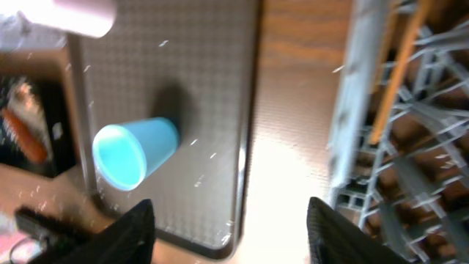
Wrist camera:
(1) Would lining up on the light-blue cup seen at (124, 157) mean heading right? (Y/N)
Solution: N
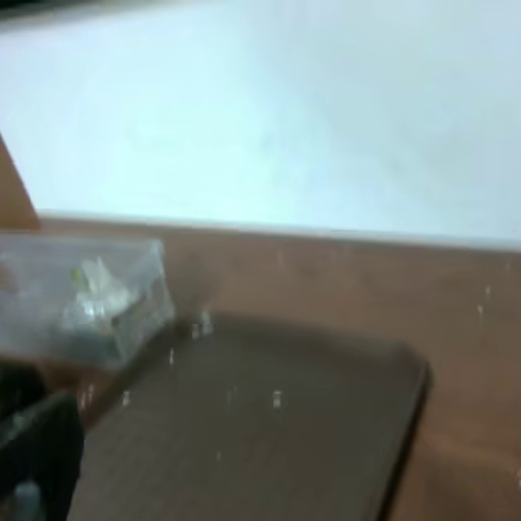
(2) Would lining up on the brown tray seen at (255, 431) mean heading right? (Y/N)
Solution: N
